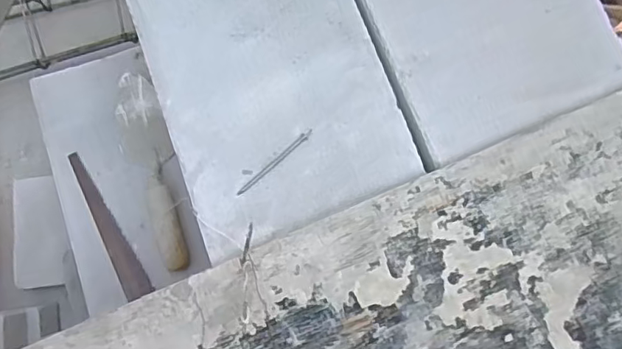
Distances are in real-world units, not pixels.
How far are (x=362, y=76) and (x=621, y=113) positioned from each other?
0.703 ft

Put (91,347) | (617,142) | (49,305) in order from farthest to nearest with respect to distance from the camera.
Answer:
(49,305) > (617,142) > (91,347)

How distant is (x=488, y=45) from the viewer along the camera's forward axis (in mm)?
489

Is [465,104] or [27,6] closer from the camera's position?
[465,104]

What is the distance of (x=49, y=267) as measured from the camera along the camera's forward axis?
98.6 centimetres

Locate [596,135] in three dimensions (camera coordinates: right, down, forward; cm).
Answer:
(23.3, -3.2, 46.1)

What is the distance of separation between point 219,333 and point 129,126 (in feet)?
1.372

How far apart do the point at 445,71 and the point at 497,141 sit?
2.95 inches

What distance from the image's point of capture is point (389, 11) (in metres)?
0.488

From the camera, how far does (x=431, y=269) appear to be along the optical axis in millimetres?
439

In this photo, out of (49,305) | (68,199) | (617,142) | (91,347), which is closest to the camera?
(91,347)

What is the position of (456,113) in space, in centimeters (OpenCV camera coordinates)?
(12.5, -5.3, 47.7)

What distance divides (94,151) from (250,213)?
0.398 metres

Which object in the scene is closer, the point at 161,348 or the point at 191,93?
the point at 161,348

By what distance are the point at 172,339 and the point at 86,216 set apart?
38.5 cm

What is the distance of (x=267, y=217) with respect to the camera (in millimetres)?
458

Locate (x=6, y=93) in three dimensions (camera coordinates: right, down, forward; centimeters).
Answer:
(-60.1, -15.9, 103.3)

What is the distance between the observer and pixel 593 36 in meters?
0.496

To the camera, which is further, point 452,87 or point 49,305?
point 49,305

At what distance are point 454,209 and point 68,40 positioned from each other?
38.23 inches

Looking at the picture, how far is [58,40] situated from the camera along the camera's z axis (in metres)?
1.102

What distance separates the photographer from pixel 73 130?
2.478 ft

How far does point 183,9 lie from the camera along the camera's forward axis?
1.586 feet
